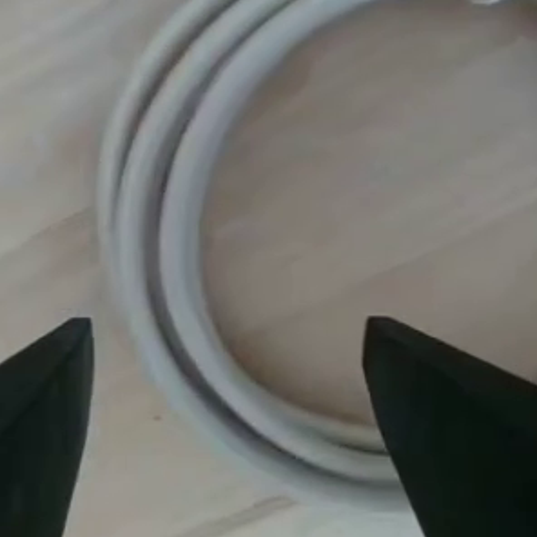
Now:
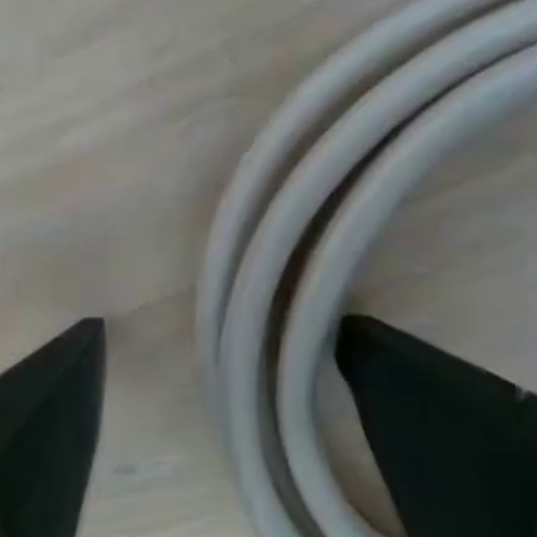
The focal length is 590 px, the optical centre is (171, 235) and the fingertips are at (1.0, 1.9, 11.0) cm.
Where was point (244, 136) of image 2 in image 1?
[111, 86]
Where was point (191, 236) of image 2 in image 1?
[70, 171]
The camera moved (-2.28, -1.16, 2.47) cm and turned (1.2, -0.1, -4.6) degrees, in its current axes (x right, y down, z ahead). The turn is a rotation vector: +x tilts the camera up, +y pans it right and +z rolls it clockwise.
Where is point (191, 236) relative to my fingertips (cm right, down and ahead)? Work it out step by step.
Match in image 1: (70, 171)
Lens distortion: small
With the camera's turn undone = (70, 171) rotated by (-1.2, 0.1, 4.6) degrees = (76, 176)
Shift in x = 76 - 191 = -115 px
Pixels from centre = 76 - 171 = -95 px
Depth = (focal length × move right - pixels from centre × move ahead) / shift = (590 × (-2.28) - (-95) × 2.47) / (-115) = (-1345.2 - (-234.65)) / (-115) = -1110.55 / (-115) = 9.7 cm
Right of the camera = (x - centre x) × depth / focal length = (191 - 171) × 9.7 / 590 = 0.3 cm
Down from the camera = (y - centre y) × depth / focal length = (236 - 235) × 9.7 / 590 = 0.0 cm
Offset = (right, down, depth) - fingertips = (0.3, 0.0, 9.7) - (1.0, 1.9, 11.0) = (-0.7, -1.9, -1.3) cm
Is that point where the fingertips would close? no
